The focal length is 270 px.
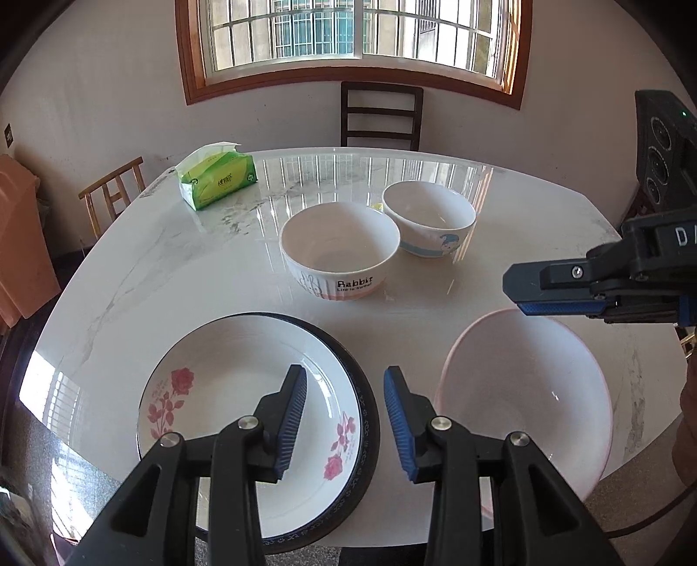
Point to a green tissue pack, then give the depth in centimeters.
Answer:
(217, 178), 39.2 centimeters

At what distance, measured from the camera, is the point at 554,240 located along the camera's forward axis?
0.365m

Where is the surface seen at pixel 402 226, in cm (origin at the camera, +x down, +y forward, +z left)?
(-7.9, 27.0, -6.2)

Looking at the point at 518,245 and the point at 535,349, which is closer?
the point at 535,349

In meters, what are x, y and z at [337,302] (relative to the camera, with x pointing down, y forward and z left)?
(0.002, 0.274, 0.006)

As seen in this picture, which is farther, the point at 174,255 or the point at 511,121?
the point at 511,121

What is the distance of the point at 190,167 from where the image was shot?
0.377 metres

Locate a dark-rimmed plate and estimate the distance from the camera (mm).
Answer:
(368,418), 166 mm

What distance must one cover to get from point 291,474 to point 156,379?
0.433 ft

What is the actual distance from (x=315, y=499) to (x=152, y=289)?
0.316 metres

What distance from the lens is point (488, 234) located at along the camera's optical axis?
1.175ft

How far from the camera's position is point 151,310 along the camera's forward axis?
26.9 cm

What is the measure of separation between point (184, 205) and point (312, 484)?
1.649 ft

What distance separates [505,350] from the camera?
0.176 m

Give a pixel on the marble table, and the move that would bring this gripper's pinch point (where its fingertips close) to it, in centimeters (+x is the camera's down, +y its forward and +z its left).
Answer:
(174, 261), offset (-9.2, 19.4, 24.2)

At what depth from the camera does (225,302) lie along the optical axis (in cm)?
27.6

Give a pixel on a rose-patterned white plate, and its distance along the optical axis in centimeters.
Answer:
(244, 392), 19.7 centimeters

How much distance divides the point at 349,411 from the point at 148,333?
247 mm

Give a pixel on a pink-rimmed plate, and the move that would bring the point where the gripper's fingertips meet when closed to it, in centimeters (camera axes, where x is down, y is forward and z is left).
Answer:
(536, 392), offset (4.6, 5.1, -17.1)

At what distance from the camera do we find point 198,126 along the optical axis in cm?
90.3

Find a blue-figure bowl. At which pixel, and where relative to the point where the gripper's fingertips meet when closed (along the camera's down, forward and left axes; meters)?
[429, 217], offset (-0.148, 0.208, -0.117)

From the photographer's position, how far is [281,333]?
20.7cm

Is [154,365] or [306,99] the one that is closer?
[154,365]
